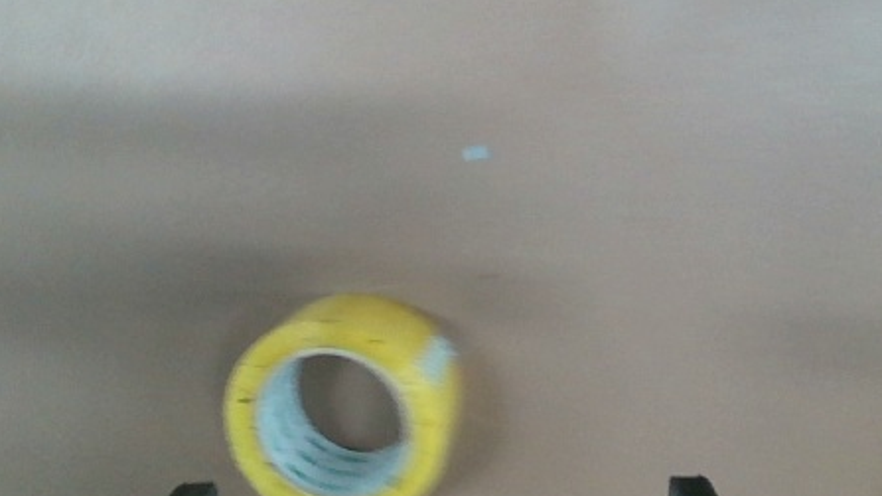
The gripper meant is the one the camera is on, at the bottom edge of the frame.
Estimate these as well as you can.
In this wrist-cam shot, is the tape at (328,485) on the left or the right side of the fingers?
Left, no doubt.
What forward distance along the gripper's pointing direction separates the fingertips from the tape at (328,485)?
Around 0.214m forward.
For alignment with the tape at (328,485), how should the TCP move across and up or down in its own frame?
Move 0.073m left and 0.104m down.
